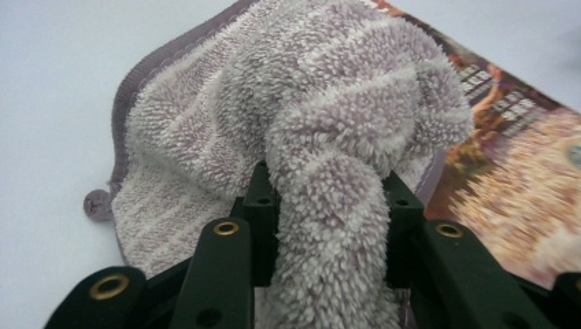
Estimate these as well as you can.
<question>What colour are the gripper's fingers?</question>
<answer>Black</answer>
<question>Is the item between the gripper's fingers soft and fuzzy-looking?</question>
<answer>Yes</answer>
<question>camera-to-point x=504, y=125 minus camera-to-point x=555, y=254, in cm? Format: JSON</question>
<answer>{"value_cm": 4.8}</answer>
<question>What's the distance to point x=265, y=92 from the camera position, in cm? Format: JSON</question>
<answer>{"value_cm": 8.9}</answer>
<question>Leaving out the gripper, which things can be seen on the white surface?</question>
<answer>A fluffy striped cloth and a printed picture sheet or magazine</answer>
<question>Looking at this photo, what's the depth of the magazine cover near x=521, y=178, in cm? Format: JSON</question>
<answer>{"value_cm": 16.6}</answer>
